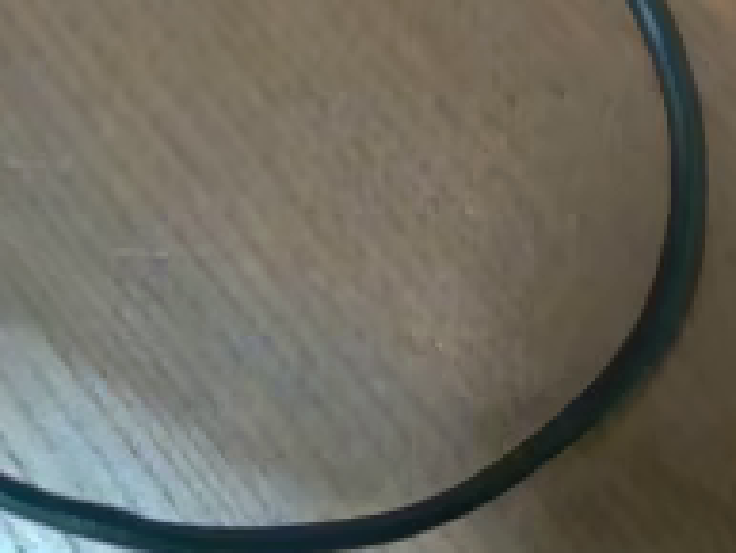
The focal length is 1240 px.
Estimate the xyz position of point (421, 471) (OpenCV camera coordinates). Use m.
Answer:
(0.009, 0.032, 0.205)

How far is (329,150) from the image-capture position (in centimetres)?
21.5

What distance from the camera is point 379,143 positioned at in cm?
21.5

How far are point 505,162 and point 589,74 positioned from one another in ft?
0.07

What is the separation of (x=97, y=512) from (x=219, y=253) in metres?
0.05

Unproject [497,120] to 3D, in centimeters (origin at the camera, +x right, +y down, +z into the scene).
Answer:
(2.1, -2.6, 21.4)

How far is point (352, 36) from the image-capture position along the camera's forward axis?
21.8cm

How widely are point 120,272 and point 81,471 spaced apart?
0.114 ft

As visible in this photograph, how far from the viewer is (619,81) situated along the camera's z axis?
0.21 m

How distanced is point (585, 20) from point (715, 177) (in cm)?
3.4

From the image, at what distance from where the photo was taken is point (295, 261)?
0.21 metres

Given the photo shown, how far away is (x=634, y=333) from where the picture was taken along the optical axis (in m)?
0.21

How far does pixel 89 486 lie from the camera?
207mm

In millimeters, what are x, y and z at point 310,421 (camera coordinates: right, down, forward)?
(-10, 25, 207)

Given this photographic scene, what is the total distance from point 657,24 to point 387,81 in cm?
4.6

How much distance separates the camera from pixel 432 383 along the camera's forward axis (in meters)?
0.21

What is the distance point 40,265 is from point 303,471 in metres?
0.06

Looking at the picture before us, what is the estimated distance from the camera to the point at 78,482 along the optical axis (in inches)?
8.16
